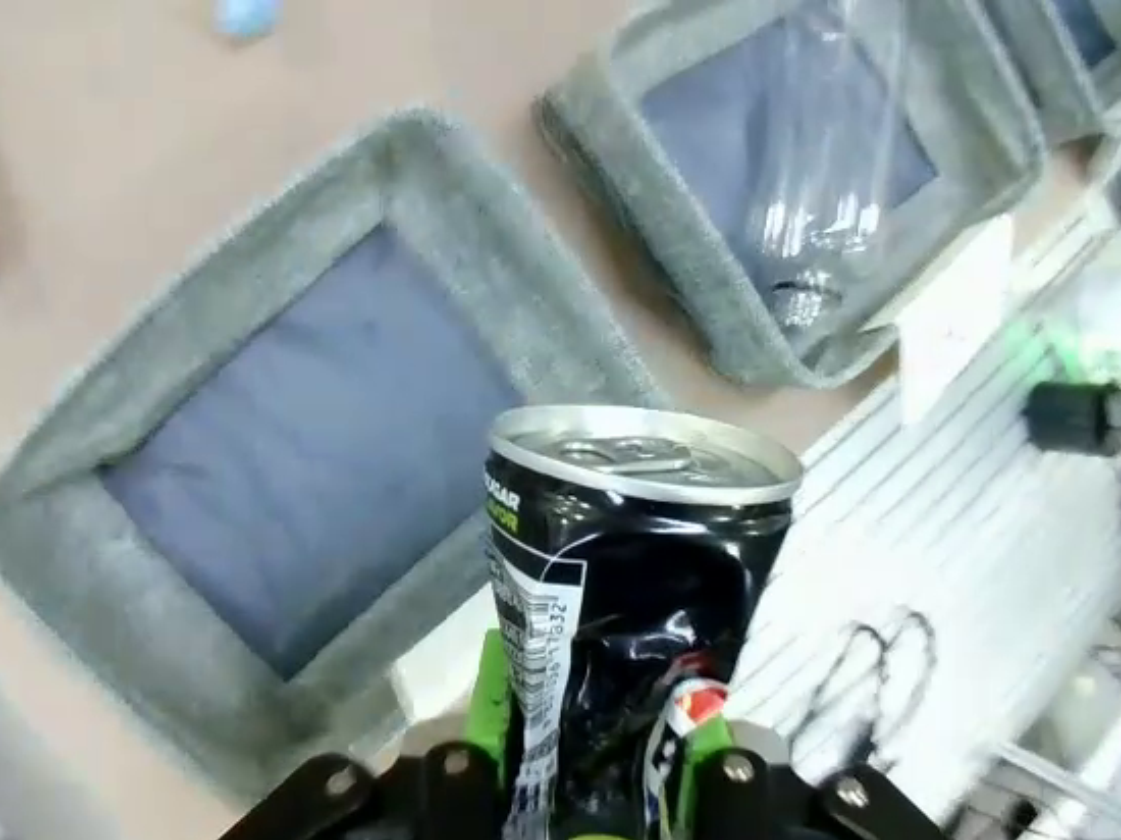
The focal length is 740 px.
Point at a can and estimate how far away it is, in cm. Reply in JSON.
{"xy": [641, 520], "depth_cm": 10.6}
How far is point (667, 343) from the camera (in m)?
0.435
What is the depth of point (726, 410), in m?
0.448
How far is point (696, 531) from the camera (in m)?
0.107
